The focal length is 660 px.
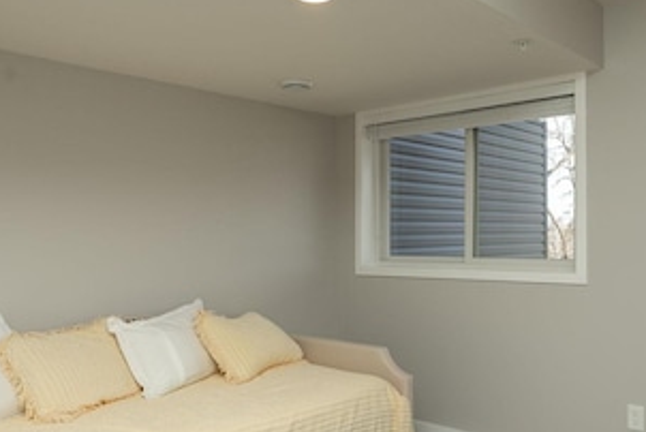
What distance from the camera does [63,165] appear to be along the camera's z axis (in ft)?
10.5

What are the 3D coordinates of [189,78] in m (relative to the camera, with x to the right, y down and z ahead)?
(-0.69, -0.71, 3.51)

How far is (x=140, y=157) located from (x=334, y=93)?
114 cm

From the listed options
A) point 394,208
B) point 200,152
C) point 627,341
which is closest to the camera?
point 627,341

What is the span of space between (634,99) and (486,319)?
54.8 inches

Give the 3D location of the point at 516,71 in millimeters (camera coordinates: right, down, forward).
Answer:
(981, -720, 3324)

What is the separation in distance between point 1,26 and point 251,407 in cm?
181

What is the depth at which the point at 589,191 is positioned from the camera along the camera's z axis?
3.29 m

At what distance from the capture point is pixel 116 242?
11.1 ft

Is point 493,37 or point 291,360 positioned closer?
point 493,37

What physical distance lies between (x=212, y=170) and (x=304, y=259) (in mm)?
906

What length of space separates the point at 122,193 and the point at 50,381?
110 cm

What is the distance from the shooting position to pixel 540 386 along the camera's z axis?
3.44 meters

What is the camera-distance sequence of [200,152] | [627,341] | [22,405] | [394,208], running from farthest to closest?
[394,208], [200,152], [627,341], [22,405]

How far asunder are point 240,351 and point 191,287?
607mm

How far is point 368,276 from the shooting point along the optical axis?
4.30 m

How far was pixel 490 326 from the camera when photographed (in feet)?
12.0

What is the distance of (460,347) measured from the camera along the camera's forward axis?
380cm

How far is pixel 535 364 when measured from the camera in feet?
11.4

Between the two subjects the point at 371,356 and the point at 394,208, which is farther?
the point at 394,208

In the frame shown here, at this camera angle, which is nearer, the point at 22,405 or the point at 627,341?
the point at 22,405

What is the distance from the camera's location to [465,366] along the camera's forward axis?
378 centimetres

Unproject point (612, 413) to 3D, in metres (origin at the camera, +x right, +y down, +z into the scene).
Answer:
(1.45, 0.99, 3.17)
